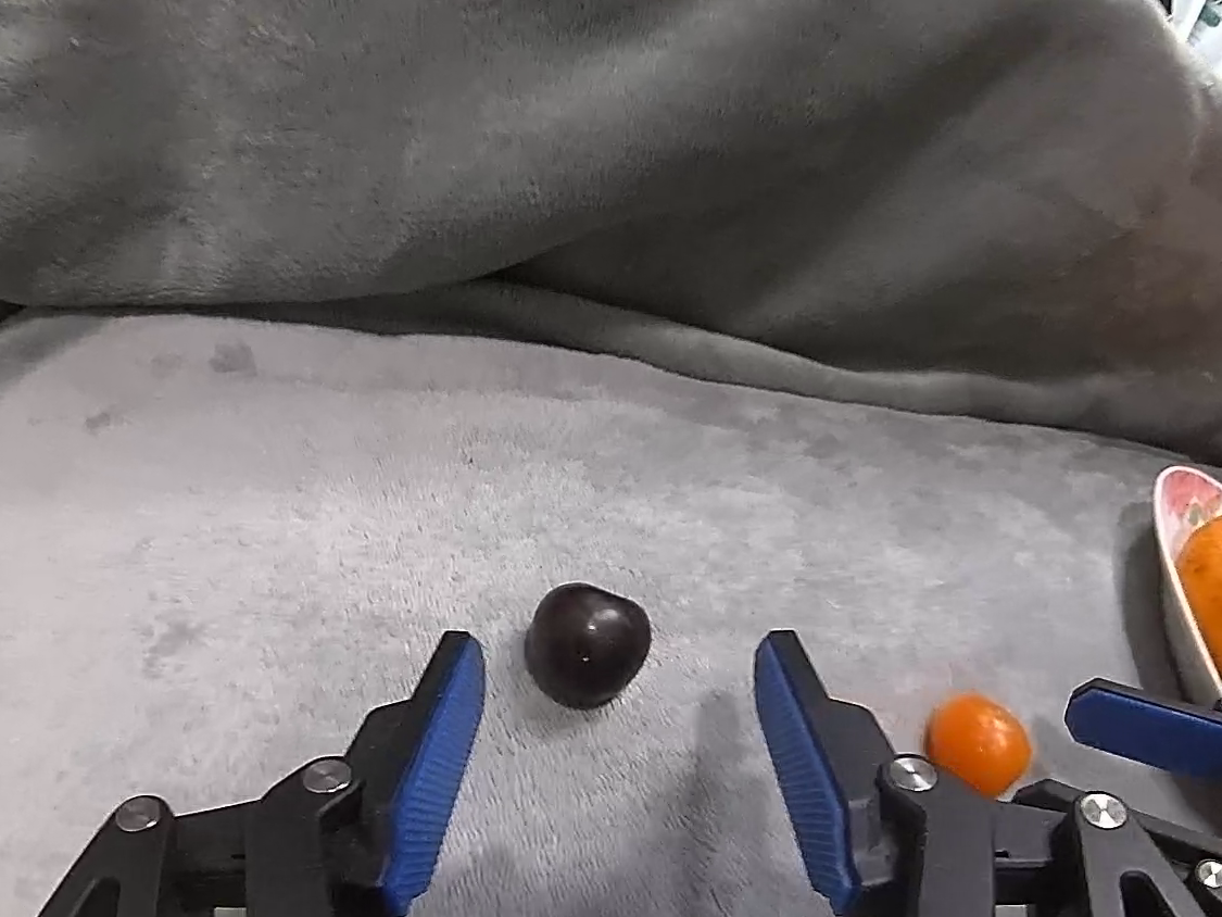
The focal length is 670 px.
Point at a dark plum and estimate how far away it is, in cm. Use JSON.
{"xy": [588, 642], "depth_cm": 12.8}
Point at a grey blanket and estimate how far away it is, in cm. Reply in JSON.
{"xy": [702, 63], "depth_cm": 14.4}
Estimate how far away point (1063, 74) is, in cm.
15.7
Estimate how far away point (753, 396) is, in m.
0.222
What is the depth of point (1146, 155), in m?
0.167
